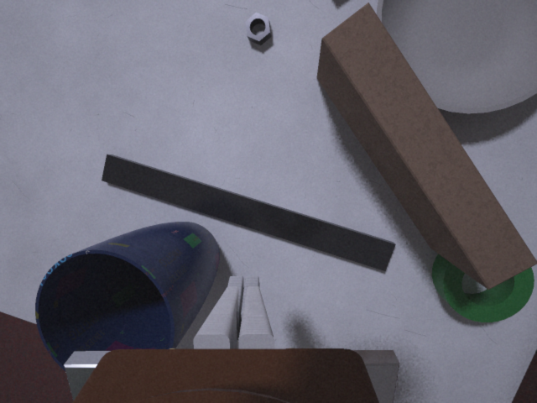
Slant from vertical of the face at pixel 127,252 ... 1 deg
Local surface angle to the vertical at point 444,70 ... 88 deg
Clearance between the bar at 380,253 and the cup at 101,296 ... 10 millimetres
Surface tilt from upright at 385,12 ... 34 deg
